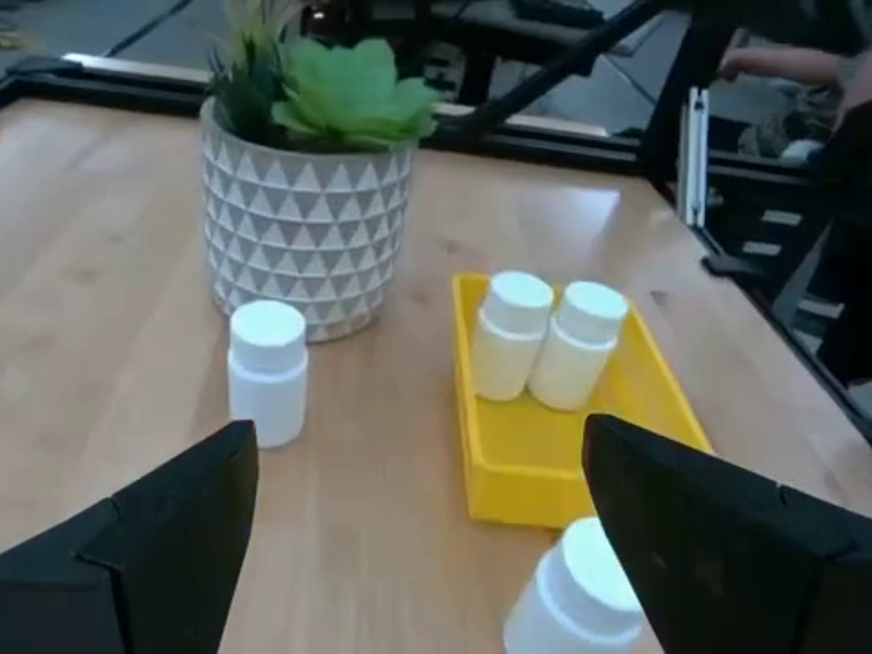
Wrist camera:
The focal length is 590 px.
Input: Measuring each object's horizontal distance from the right edge of the image, which is farther, the white bottle at (267, 324) or the stored bottle at (585, 324)?
[a] the white bottle [b] the stored bottle
Output: [a]
Input: If the two vertical halves of the frame changed places, would the white bottle at (267, 324) be found to the left of the centre line?
[a] no [b] yes
Output: [a]
